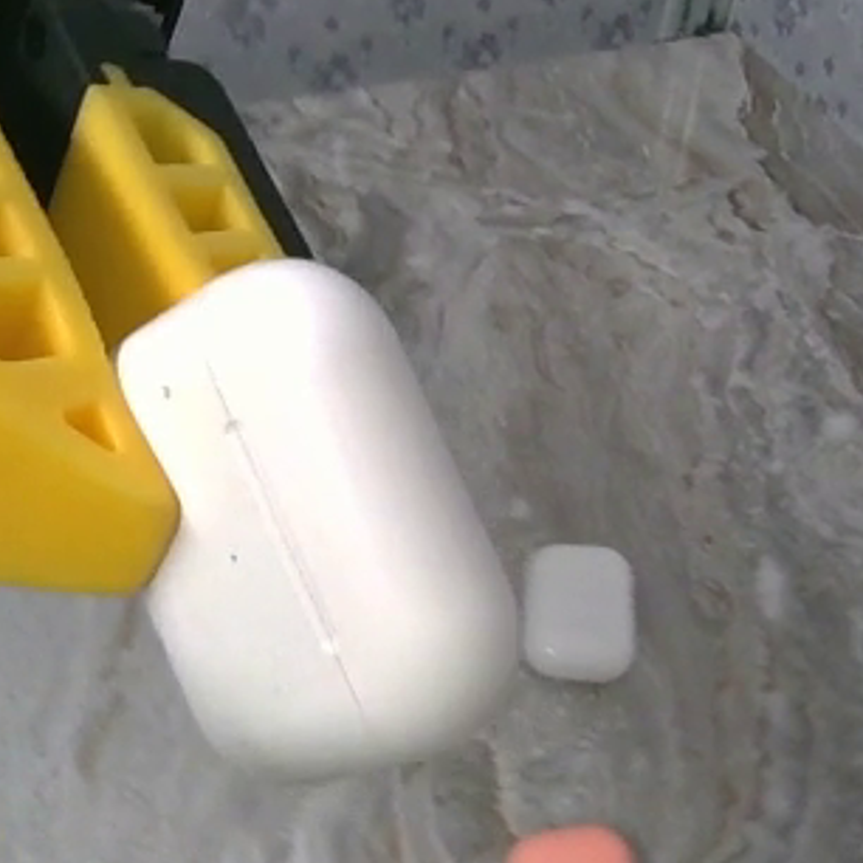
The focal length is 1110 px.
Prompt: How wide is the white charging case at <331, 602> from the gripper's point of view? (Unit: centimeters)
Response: 3.9 centimeters

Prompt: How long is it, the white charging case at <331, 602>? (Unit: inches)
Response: 2.2 inches

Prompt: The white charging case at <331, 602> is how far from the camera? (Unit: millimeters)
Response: 117 millimeters

